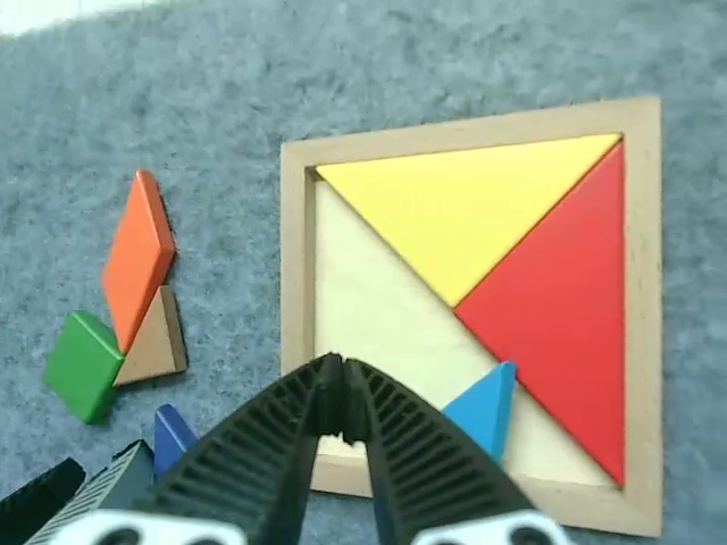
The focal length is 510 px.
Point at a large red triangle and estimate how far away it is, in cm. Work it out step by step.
Position in the image: (561, 307)
Opposite edges: (456, 313), (623, 313)
Apparent size = 623 - 456 = 167 px
Actual size ≈ 4.8 cm
Depth = focal length × actual size / apparent size = 510 × 4.8 / 167 = 14.7 cm
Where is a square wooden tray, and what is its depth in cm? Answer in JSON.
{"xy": [298, 284], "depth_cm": 18.4}
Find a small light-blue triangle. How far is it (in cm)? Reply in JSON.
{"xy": [482, 408], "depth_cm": 15.5}
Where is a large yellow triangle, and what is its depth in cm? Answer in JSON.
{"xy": [466, 216], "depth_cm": 16.2}
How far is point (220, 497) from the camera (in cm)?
8.1
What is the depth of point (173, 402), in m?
0.21
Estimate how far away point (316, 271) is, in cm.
18.7
